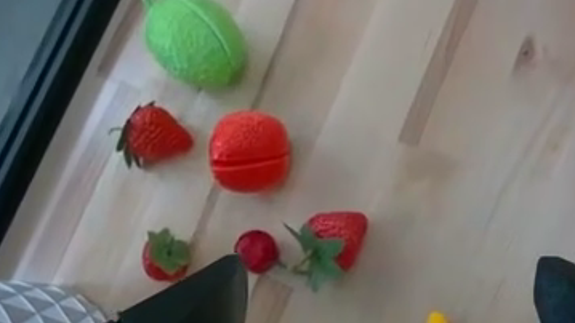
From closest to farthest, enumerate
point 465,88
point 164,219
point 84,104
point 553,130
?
point 553,130 < point 465,88 < point 164,219 < point 84,104

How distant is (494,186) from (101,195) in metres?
0.24

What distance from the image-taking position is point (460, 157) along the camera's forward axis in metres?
0.26

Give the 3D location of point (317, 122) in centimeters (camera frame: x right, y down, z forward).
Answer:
(1.8, -2.2, 30.1)

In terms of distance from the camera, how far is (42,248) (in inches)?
13.87

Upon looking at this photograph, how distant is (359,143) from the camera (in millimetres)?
288

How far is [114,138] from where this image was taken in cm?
35.4

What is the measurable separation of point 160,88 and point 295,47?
0.10 meters

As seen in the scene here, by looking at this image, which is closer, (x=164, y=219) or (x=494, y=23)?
(x=494, y=23)

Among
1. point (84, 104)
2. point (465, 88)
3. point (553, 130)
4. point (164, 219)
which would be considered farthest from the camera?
point (84, 104)

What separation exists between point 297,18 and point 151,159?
0.404 ft

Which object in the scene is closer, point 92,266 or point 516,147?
point 516,147

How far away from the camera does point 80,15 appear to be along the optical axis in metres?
0.38

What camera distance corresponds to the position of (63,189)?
359mm

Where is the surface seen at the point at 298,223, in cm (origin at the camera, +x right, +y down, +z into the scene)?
(0.7, 3.4, 28.9)

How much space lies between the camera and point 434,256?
25.5 centimetres

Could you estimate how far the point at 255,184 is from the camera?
0.28 meters

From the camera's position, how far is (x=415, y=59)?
0.29 metres

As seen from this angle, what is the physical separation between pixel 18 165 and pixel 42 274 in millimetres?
74

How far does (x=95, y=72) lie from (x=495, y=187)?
0.908 feet

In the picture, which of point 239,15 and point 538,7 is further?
point 239,15

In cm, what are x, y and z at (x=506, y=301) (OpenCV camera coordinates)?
(10.6, 6.8, 23.7)

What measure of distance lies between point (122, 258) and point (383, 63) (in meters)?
0.20
